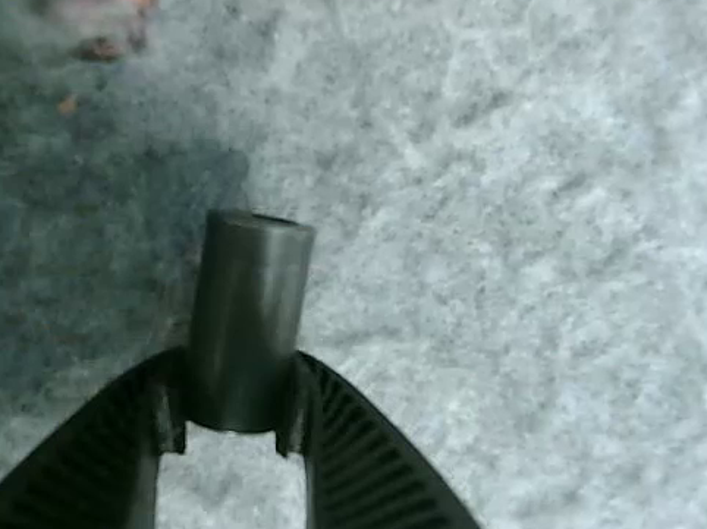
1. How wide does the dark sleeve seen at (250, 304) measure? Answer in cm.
1.9 centimeters
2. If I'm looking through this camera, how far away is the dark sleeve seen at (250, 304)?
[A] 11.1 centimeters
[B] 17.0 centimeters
[A] 11.1 centimeters
